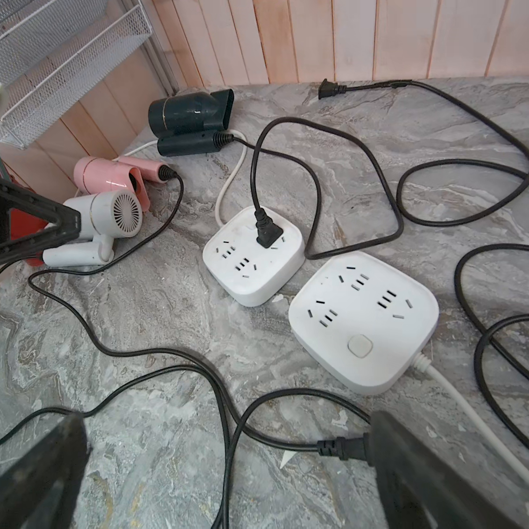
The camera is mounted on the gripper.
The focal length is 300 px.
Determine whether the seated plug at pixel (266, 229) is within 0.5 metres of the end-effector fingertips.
Yes.

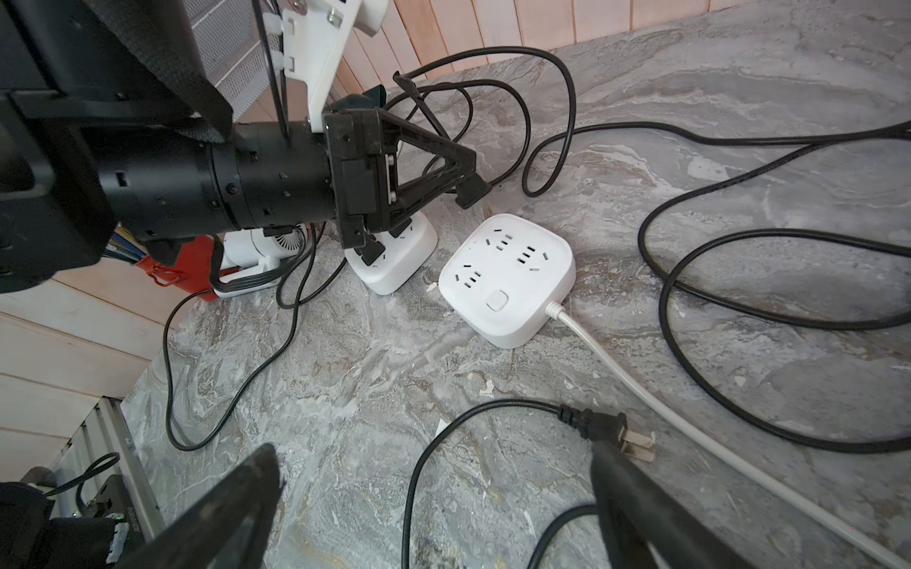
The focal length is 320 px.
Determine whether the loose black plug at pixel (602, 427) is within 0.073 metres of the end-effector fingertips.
No.

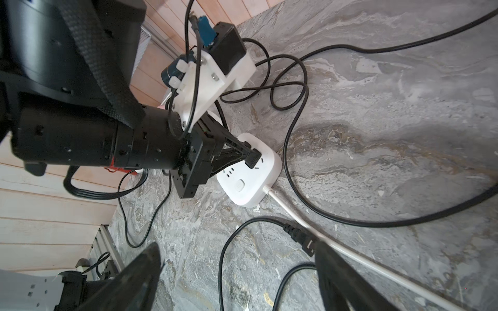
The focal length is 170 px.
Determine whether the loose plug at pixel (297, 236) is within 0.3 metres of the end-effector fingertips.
Yes.

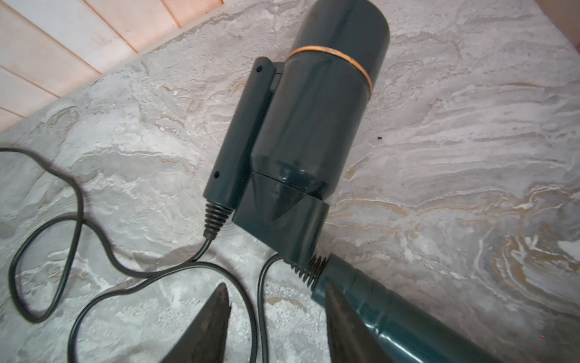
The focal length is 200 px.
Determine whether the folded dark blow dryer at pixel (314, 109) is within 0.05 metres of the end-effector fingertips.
No.

